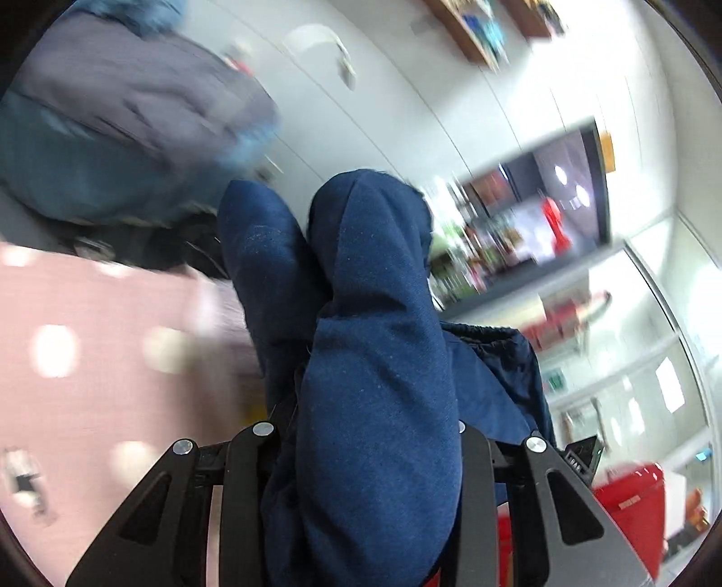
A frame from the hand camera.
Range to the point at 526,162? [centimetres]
391.2cm
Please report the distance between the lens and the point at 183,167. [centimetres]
50.4cm
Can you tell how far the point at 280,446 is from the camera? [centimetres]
8.0cm
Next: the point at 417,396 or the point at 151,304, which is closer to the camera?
The point at 417,396
